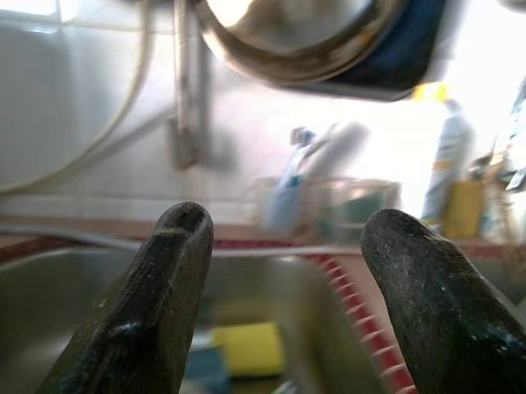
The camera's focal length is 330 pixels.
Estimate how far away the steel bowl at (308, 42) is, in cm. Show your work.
Real span: about 22.1 cm
Edges: (206, 42), (377, 42)
Apparent span = 377 - 206 = 171 px
Distance = focal length * real span / apparent span = 330 * 22.1 / 171 = 42.6 cm
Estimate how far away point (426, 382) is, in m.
0.071
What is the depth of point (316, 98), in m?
0.486
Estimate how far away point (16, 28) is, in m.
0.432
